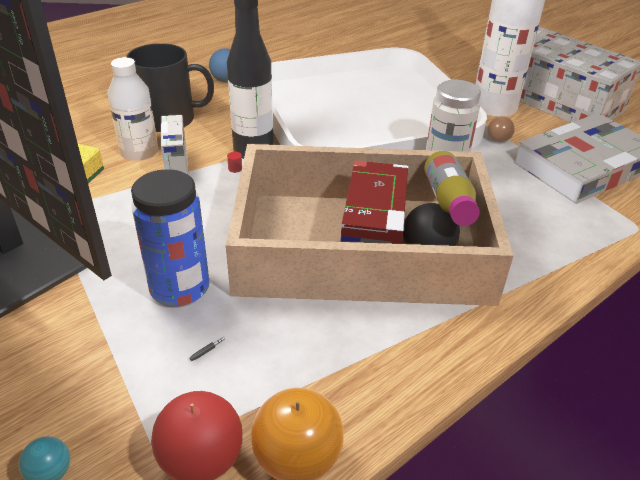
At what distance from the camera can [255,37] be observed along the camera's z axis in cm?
82.1

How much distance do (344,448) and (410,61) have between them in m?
0.789

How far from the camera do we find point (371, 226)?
67.8 centimetres

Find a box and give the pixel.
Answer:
[375, 203]

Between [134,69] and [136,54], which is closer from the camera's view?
[134,69]

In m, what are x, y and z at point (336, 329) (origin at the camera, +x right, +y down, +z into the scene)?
(0.018, 0.095, 0.675)

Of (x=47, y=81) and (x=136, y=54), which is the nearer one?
(x=47, y=81)

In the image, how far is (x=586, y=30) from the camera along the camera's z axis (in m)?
1.328

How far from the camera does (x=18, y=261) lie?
28.72 inches

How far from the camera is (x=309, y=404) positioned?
0.518 m

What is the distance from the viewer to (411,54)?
114.3cm

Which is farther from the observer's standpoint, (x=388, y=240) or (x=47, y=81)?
(x=388, y=240)

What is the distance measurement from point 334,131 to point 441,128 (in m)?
0.199

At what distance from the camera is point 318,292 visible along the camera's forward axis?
2.301 ft

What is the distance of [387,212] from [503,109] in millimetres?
441

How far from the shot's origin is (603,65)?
99.1cm

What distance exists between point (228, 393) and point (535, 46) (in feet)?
2.534

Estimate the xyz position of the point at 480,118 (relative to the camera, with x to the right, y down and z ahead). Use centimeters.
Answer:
(24.7, -18.7, 97.7)
